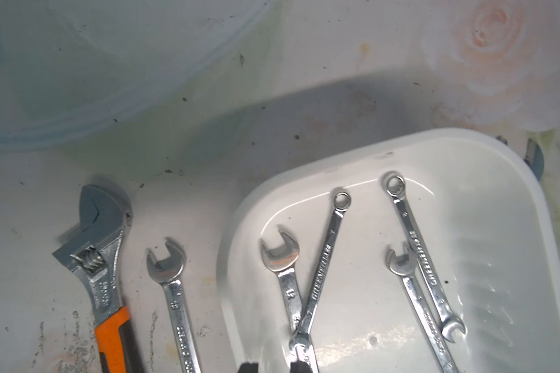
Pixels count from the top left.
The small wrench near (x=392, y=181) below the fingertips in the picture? no
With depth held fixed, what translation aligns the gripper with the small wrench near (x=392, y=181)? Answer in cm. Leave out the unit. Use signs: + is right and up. [8.3, 0.8]
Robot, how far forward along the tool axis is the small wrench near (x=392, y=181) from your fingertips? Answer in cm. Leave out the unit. 12.3
